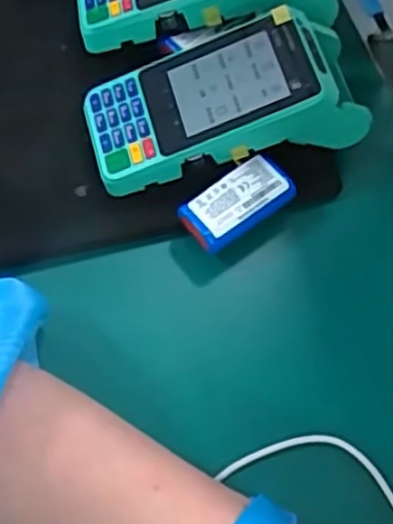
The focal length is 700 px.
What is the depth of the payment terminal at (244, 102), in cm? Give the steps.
Edge pixels: (89, 138), (340, 70)
Actual span ≈ 16.3 cm
Span in pixels = sqrt((340 - 89)^2 + (138 - 70)^2) = 260 px
Depth = focal length * actual span / span in pixels = 700 * 16.3 / 260 = 43.9 cm
